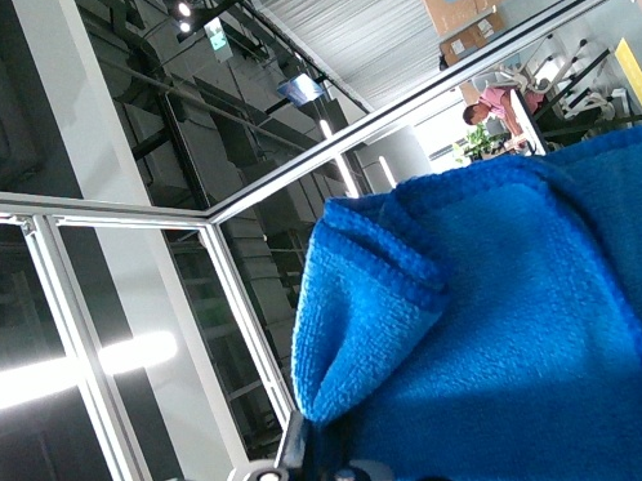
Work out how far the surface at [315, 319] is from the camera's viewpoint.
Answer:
5.8 inches.
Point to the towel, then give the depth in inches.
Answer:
[544, 369], 5.5 inches
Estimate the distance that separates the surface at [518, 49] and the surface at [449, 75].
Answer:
6.4 inches.
